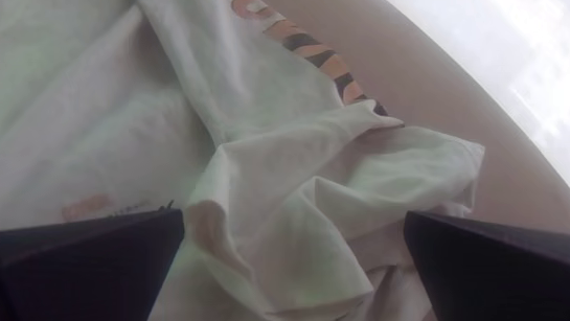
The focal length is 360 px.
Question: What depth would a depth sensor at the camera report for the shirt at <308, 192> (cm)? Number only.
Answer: 19.9

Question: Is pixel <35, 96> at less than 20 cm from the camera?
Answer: No.

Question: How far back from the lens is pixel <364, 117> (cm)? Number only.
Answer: 25.1

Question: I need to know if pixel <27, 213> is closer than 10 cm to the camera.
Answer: No.

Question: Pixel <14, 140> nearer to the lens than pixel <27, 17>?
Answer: Yes.

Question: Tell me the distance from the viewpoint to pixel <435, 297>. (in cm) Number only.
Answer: 8.8

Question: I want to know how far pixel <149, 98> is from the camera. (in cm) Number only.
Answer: 27.3

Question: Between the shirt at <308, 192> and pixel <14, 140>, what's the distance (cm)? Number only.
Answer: 21.5

